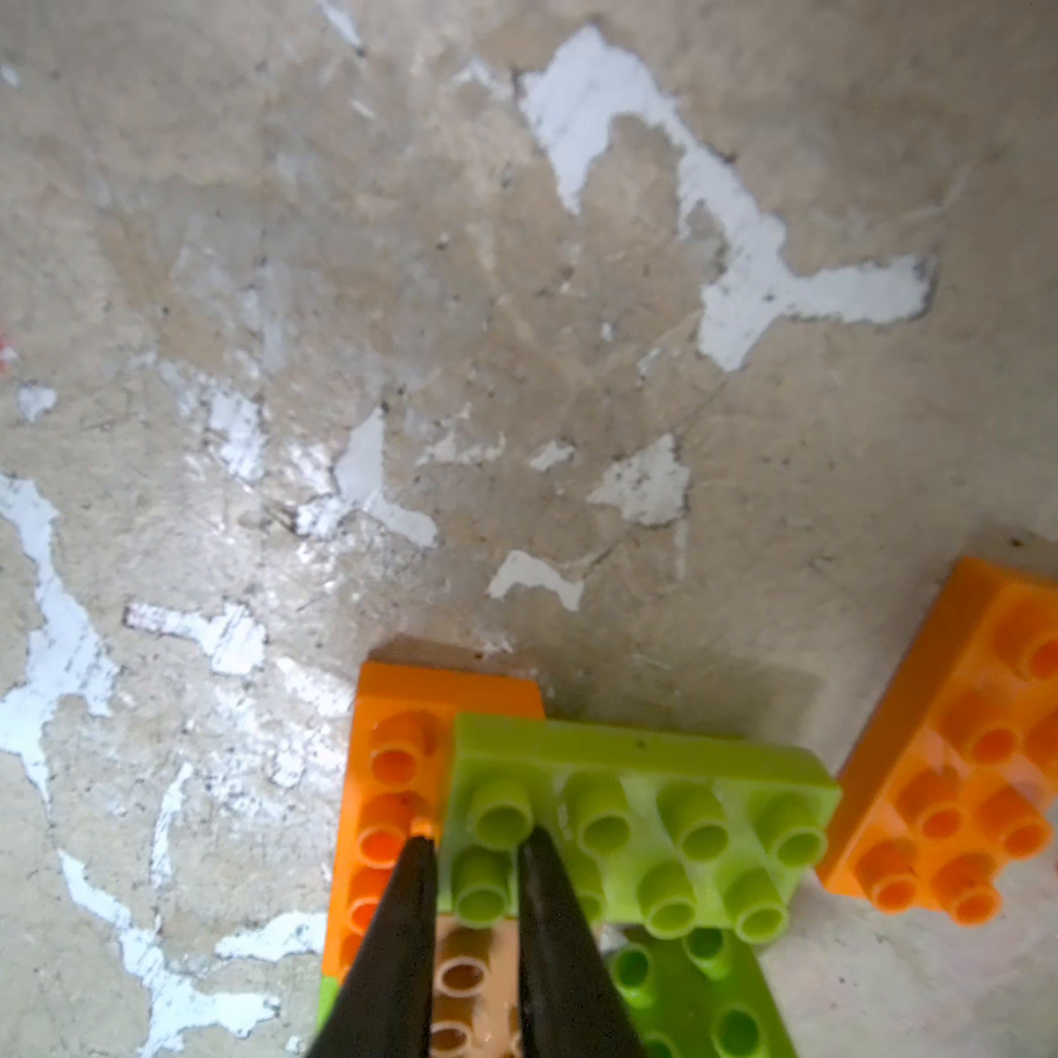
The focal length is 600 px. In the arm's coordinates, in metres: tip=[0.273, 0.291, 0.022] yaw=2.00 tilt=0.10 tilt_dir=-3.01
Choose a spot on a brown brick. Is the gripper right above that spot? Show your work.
Brown brick: at (458, 979)
Going straight down, the gripper lands at: (476, 865)
Gap right in the image ≈ -0.003 m
Gap up in the image ≈ -0.023 m
Image right, in the arm's axes = (cos(yaw), sin(yaw)) = (cos(2.00), sin(2.00)) = (-0.416, 0.909)
Image up, in the arm's axes = (-sin(yaw), cos(yaw)) = (-0.909, -0.416)
Move = gap right · image right + gap up · image up = -0.003 · (-0.416, 0.909) + (-0.023) · (-0.909, -0.416) = (0.022, 0.007) m
New position = tip + move = (0.273, 0.291) + (0.022, 0.007) = (0.295, 0.298) m
Distance to move = √(0.022² + 0.007²) = 0.023 m
Lined up (within 0.02 m)? 0.023 ≥ 0.02, so no
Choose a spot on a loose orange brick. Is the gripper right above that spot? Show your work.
Loose orange brick: at (994, 743)
Going straight down, the gripper lands at: (476, 865)
Gap right in the image ≈ 0.086 m
Gap up in the image ≈ 0.015 m
Image right, in the arm's axes = (cos(yaw), sin(yaw)) = (cos(2.00), sin(2.00)) = (-0.416, 0.909)
Image up, in the arm's axes = (-sin(yaw), cos(yaw)) = (-0.909, -0.416)
Move = gap right · image right + gap up · image up = 0.086 · (-0.416, 0.909) + 0.015 · (-0.909, -0.416) = (-0.049, 0.072) m
New position = tip + move = (0.273, 0.291) + (-0.049, 0.072) = (0.224, 0.363) m
Distance to move = √((-0.049)² + 0.072²) = 0.087 m
Lined up (within 0.02 m)? 0.087 ≥ 0.02, so no
